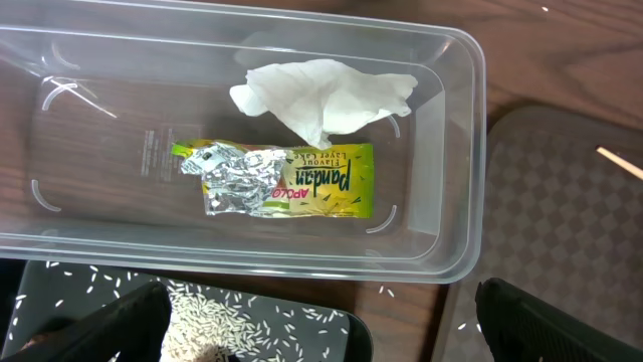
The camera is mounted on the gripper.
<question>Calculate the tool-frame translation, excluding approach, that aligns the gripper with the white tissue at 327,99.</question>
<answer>right by 2 mm, up by 29 mm</answer>
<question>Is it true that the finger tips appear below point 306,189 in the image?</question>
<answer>yes</answer>
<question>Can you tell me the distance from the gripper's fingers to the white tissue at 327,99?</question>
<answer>138 mm</answer>
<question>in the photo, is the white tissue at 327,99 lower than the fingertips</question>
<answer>no</answer>
